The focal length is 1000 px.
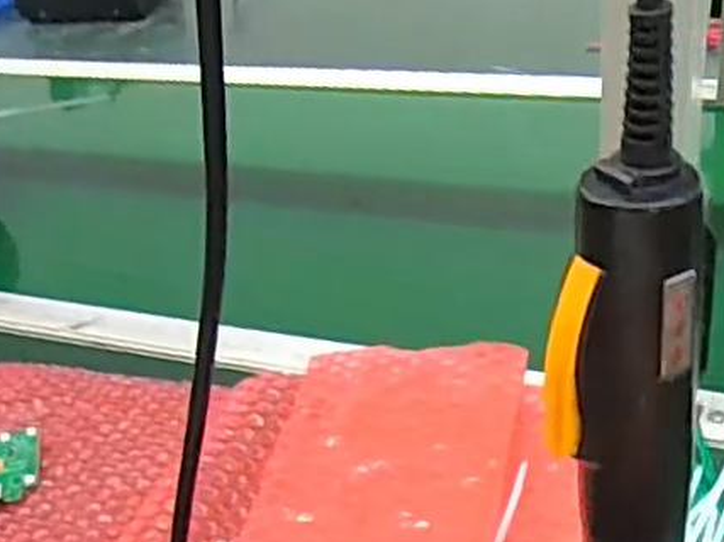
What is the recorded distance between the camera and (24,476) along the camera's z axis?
58.2 cm

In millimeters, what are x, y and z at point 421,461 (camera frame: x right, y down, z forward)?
(31, 100, 516)

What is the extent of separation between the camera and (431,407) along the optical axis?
55.0cm

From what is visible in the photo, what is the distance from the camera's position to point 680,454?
28.7cm

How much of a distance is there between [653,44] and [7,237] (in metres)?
0.782

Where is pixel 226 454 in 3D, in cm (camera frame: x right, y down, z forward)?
(-7.5, 10.3, 55.3)

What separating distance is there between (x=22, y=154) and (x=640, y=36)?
805 millimetres

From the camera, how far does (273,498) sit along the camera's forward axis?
20.31 inches

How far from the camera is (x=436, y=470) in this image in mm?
509

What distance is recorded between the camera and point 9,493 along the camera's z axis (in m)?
0.574

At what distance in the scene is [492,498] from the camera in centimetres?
49.8

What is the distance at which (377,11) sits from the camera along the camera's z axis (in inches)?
82.69

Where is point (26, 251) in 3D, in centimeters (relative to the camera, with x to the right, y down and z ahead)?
(-30.6, -1.5, 93.3)

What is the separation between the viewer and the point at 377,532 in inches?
19.05
